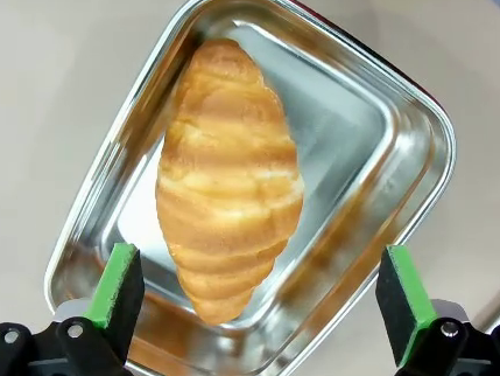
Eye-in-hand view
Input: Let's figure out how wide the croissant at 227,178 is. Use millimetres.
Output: 65 millimetres
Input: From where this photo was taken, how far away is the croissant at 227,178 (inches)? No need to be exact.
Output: 7 inches
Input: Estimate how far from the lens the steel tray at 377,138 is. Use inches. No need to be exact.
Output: 8 inches
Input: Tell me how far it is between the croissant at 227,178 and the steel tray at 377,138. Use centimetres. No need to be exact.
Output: 8 centimetres
